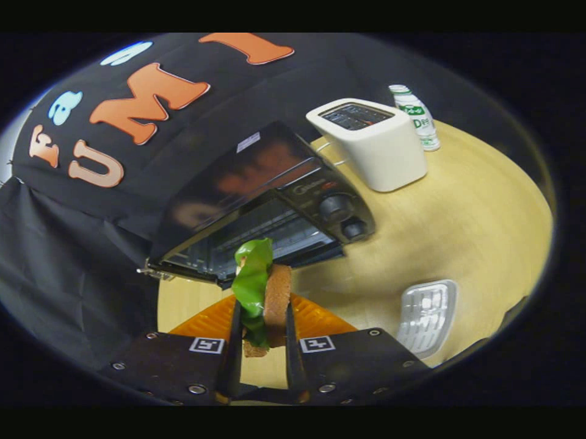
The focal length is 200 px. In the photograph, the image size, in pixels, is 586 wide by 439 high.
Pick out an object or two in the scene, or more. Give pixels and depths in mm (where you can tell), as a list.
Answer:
- ribbed orange plate (318, 320): 95 mm
- pale wooden round table (465, 213)
- small clear plastic ridged tray (427, 317)
- green label (415, 116)
- glossy green lettuce leaf (260, 292)
- black metal toaster oven (264, 201)

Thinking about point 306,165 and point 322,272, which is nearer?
point 306,165

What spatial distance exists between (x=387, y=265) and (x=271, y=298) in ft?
0.717

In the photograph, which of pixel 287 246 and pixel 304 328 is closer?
pixel 304 328

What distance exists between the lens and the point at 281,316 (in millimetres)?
107

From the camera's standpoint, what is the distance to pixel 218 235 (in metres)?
0.471

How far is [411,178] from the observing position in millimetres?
293

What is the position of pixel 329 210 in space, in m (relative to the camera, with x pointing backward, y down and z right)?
(-0.188, -0.010, 0.035)

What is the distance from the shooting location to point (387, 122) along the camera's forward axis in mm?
218

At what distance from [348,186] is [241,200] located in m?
0.109

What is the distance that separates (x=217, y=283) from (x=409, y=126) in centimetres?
50.8

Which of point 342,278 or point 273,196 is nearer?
point 273,196

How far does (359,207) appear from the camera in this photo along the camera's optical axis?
0.697 feet

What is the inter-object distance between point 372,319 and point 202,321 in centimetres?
24.1

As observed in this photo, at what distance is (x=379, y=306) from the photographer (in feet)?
0.788

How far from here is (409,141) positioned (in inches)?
9.18

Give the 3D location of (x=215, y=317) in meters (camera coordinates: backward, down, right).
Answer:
(-0.094, 0.064, -0.042)

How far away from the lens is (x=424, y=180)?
0.975ft
